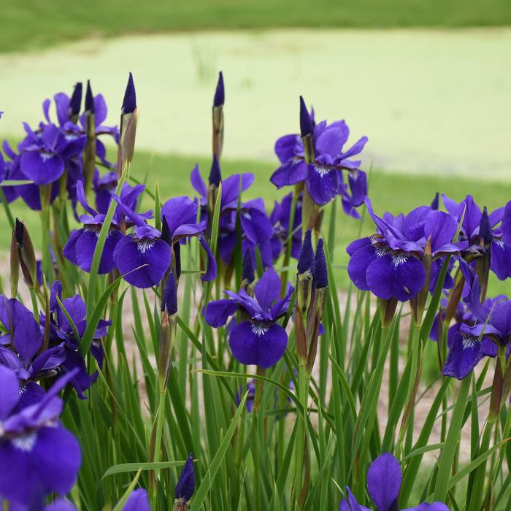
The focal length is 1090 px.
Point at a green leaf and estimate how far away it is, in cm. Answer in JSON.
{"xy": [217, 459], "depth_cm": 70.8}
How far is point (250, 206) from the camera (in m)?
0.943
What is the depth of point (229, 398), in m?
0.919
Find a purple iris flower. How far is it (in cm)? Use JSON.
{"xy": [401, 252], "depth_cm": 76.5}
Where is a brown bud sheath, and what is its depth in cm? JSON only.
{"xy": [25, 254], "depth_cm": 78.9}
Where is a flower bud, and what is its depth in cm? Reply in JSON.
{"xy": [90, 141], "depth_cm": 100.3}
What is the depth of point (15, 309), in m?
0.735
